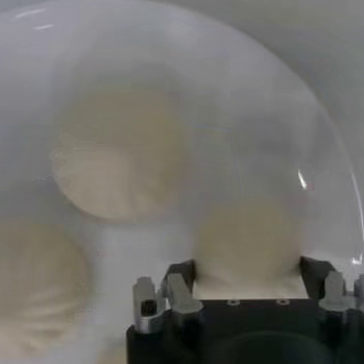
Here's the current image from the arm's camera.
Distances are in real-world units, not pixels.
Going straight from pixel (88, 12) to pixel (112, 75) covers 36 millimeters.
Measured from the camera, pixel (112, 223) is 229 millimeters away.
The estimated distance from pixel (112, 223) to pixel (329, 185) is 149 millimeters.
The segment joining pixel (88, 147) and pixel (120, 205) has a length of 41 millimeters.
